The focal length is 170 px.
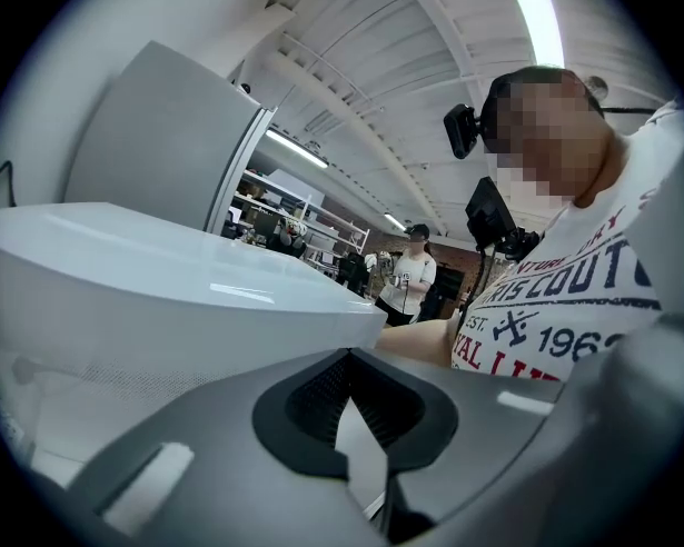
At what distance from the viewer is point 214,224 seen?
1.589 feet

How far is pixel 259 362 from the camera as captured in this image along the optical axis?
12.0cm

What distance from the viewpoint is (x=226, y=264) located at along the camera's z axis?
0.164 metres

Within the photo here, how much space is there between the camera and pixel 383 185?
3.511 m

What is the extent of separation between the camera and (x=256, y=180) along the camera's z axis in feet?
8.640

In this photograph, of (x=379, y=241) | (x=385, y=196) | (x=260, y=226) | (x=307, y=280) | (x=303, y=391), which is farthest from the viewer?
(x=379, y=241)

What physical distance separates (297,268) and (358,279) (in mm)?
2987

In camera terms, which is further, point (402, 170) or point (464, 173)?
point (402, 170)

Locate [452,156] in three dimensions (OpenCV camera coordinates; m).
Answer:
(1.546, -1.651, 1.798)

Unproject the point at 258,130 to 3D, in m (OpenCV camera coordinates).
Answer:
(-0.305, -0.515, 0.457)

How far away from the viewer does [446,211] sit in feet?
11.181

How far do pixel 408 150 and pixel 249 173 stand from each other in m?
2.635

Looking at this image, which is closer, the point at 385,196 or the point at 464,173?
the point at 464,173

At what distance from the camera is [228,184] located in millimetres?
471

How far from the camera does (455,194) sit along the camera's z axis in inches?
103.51

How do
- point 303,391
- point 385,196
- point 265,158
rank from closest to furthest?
point 303,391 < point 265,158 < point 385,196

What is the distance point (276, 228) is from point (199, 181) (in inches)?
62.34

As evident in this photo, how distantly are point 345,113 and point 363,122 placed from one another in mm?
291

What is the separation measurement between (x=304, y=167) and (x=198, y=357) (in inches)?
166.14

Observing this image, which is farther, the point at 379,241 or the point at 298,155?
the point at 379,241

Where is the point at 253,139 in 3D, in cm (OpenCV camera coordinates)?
(-32.1, -47.6, 46.0)

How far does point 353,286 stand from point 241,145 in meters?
2.918

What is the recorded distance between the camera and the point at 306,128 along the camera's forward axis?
2.306 metres
